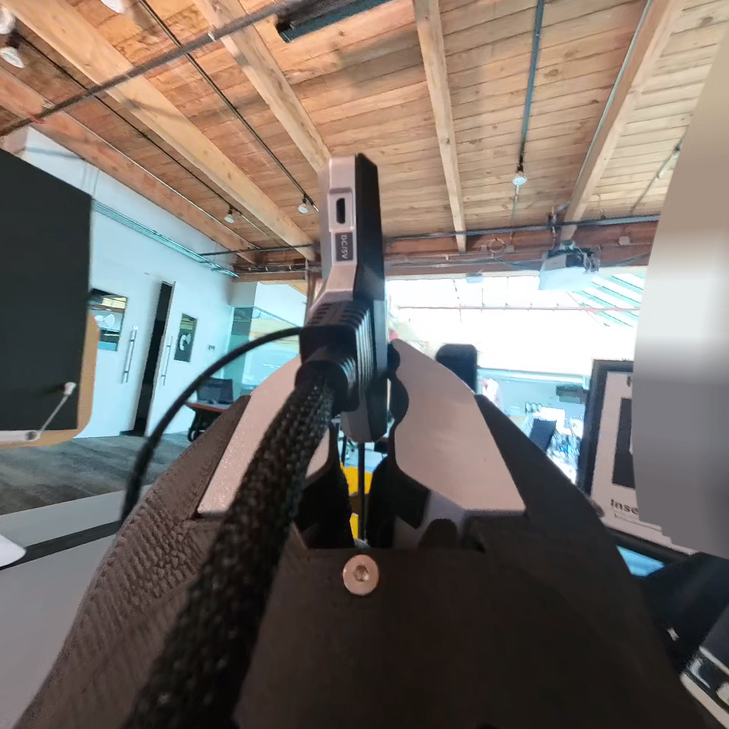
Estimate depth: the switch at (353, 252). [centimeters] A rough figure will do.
It's about 9 cm away.
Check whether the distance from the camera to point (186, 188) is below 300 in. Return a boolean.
true
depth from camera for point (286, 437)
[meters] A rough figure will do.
Roughly 0.06 m from the viewpoint.
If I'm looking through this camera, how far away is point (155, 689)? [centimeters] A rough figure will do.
4 cm or so.
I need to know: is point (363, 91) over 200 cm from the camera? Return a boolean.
true
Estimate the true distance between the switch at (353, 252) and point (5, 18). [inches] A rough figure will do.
My estimate is 146 in.
